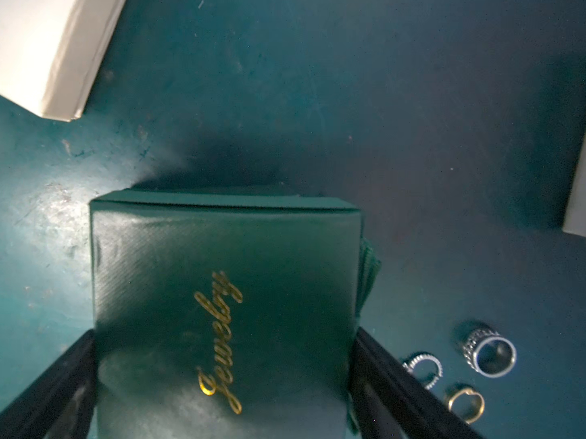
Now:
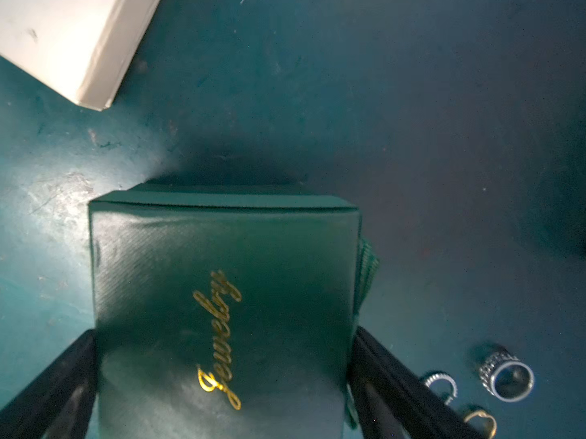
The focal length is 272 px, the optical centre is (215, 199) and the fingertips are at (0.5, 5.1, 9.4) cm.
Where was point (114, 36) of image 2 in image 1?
[72, 49]
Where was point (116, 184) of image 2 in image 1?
[93, 191]
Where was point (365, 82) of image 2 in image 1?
[326, 74]
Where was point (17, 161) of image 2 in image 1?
out of view
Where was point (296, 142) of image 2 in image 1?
[264, 138]
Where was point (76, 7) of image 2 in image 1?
[32, 25]
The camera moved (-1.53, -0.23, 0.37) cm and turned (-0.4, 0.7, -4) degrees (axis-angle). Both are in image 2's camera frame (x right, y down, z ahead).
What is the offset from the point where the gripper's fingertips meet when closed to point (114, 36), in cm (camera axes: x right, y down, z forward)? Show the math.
In image 1: (72, 49)
Lens distortion: small
Without the rotation = (72, 49) rotated by (0.4, -0.7, 4) degrees = (78, 36)
Disparity in x = 78 − 114 = -36 px
Pixels from centre = 78 − 215 = -137 px
Depth = (focal length × move right − pixels from centre × move ahead) / disparity = (272 × (-1.53) − (-137) × 0.37) / (-36) = (-416.16 − (-50.69)) / (-36) = -365.47 / (-36) = 10.2 cm
Right of the camera ≈ -3.8 cm
Down from the camera ≈ -5.7 cm
Offset = (right, down, depth) − fingertips = (-3.8, -5.7, 10.2) − (0.5, 5.1, 9.4) = (-4.3, -10.8, 0.8) cm
Would closing now pinch that exact spot? no
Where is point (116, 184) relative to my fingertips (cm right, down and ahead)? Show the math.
In image 1: (93, 191)
Lens distortion: small
Without the rotation = (93, 191) rotated by (0.4, -0.7, 4) degrees = (90, 180)
Disparity in x = 90 − 116 = -26 px
Pixels from centre = 90 − 215 = -125 px
Depth = (focal length × move right − pixels from centre × move ahead) / disparity = (272 × (-1.53) − (-125) × 0.37) / (-26) = (-416.16 − (-46.25)) / (-26) = -369.91 / (-26) = 14.2 cm
Right of the camera = (x − centre x) × depth / focal length = (116 − 215) × 14.2 / 272 = -5.2 cm
Down from the camera = (y − centre y) × depth / focal length = (184 − 199) × 14.2 / 272 = -0.8 cm
Offset = (right, down, depth) − fingertips = (-5.2, -0.8, 14.2) − (0.5, 5.1, 9.4) = (-5.7, -5.9, 4.8) cm
Would closing now pinch that exact spot? no
